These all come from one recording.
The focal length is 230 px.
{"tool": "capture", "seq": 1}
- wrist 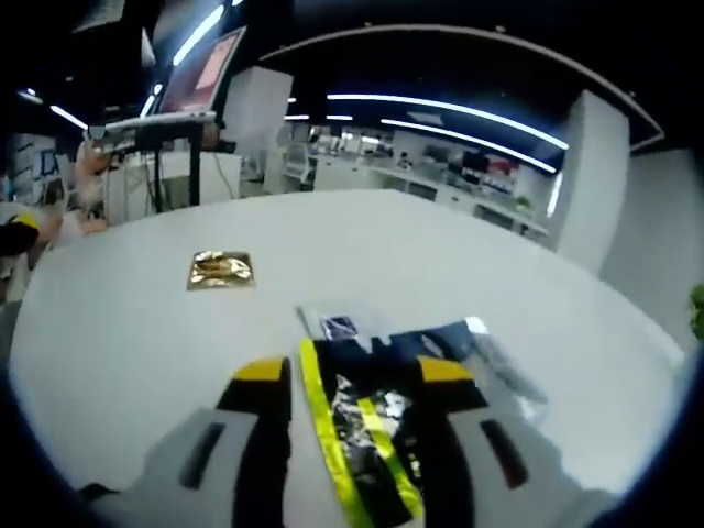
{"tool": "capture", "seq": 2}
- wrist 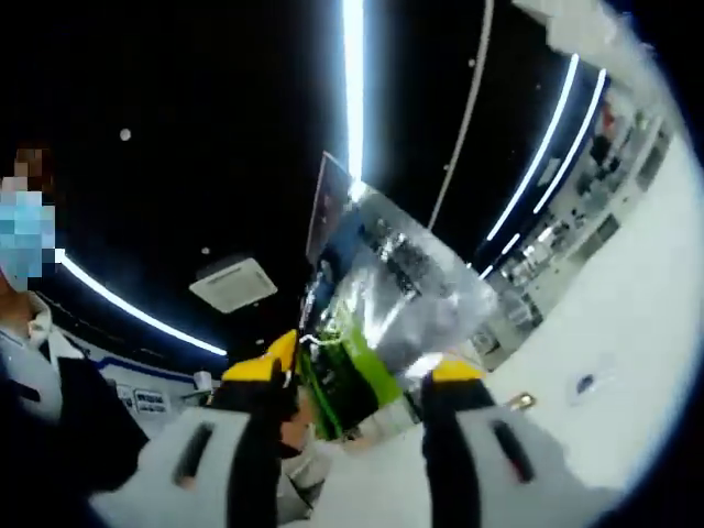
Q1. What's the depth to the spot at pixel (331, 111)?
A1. ~164.5 cm.

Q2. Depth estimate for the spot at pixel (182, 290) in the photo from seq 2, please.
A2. ~240.1 cm.

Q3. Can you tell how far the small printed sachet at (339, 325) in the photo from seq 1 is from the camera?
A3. ~17.3 cm.

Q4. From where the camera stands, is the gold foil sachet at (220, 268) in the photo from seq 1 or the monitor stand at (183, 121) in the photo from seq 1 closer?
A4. The gold foil sachet.

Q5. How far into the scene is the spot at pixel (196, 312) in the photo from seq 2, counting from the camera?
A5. ~288.5 cm.

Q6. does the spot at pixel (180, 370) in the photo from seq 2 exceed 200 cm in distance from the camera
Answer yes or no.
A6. Yes.

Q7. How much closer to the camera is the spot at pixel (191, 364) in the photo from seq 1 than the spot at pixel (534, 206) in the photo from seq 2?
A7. 394.9 cm.

